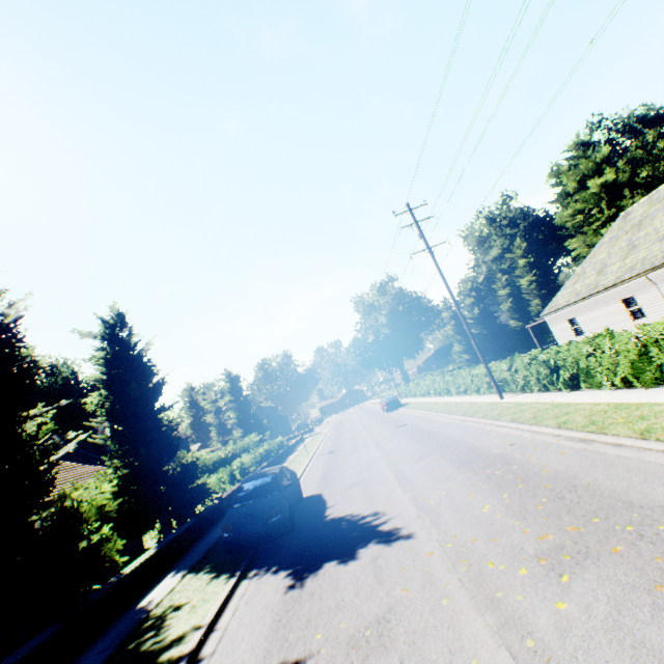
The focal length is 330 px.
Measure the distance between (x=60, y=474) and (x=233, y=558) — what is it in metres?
9.88

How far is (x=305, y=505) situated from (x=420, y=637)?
8.57 meters

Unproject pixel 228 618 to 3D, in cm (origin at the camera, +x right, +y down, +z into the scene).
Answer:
(-192, 533, 617)

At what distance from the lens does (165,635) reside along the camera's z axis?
245 inches

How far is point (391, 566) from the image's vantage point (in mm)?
5707

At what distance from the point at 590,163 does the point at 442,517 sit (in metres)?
55.7

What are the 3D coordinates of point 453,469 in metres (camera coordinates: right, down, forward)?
(3.47, 3.91, 9.45)

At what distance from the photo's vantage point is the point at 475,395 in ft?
72.2

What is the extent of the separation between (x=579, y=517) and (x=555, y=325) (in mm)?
25493

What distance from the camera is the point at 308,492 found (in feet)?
45.2

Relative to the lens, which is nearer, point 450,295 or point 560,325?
point 450,295

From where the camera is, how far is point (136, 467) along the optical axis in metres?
13.3

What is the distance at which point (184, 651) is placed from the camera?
5453 mm

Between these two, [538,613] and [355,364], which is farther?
[355,364]

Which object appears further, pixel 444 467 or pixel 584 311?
pixel 584 311

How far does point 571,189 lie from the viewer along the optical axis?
155ft

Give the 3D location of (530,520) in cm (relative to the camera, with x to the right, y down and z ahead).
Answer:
(327, 310, 546)

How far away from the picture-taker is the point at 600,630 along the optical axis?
3186 millimetres

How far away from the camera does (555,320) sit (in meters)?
26.0

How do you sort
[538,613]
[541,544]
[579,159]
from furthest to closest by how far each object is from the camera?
[579,159]
[541,544]
[538,613]

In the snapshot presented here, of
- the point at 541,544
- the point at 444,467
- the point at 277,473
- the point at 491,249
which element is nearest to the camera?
the point at 541,544

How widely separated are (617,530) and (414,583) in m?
2.87

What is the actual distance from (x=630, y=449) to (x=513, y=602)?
4.67 meters
